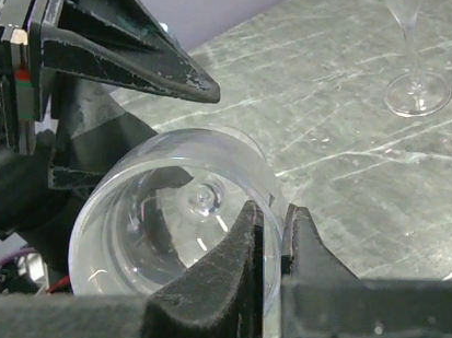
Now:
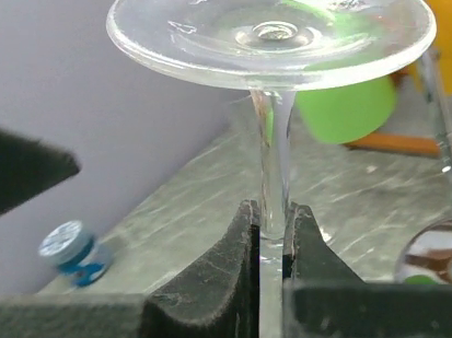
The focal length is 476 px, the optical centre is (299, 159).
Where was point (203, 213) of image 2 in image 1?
[295, 50]
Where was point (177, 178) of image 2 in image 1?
[278, 10]
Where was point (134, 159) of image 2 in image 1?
out of view
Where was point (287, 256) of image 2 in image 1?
on the gripper
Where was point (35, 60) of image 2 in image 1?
out of view
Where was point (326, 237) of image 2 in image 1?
[427, 105]
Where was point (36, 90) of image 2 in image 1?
out of view
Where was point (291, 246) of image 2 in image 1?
on the gripper
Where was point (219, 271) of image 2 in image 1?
on the gripper
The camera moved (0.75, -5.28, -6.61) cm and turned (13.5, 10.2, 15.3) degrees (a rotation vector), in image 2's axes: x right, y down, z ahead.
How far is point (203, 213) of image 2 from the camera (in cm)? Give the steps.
In image 1: (295, 50)
Lens distortion: small
Corrected for the turn = (295, 50) rotated by (-13.5, -10.2, -15.3) degrees = (197, 178)
Parallax in y = 178 - 213 = -35 px
Pixels from centre = 178 - 159 = 19 px
Depth = (focal length * move down - pixels from centre * move ahead) / parallax = (476 * (-5.28) - 19 * (-6.61)) / (-35) = (-2513.28 - (-125.59)) / (-35) = -2387.69 / (-35) = 68.2 cm
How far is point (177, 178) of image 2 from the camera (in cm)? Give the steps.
In image 1: (278, 10)
Lens distortion: small
Corrected for the turn = (278, 10) rotated by (-13.5, -10.2, -15.3) degrees = (171, 145)
Parallax in y = 145 - 178 = -33 px
Pixels from centre = 145 - 159 = -14 px
Depth = (focal length * move down - pixels from centre * move ahead) / parallax = (476 * (-5.28) - (-14) * (-6.61)) / (-33) = (-2513.28 - 92.54) / (-33) = -2605.82 / (-33) = 79.0 cm
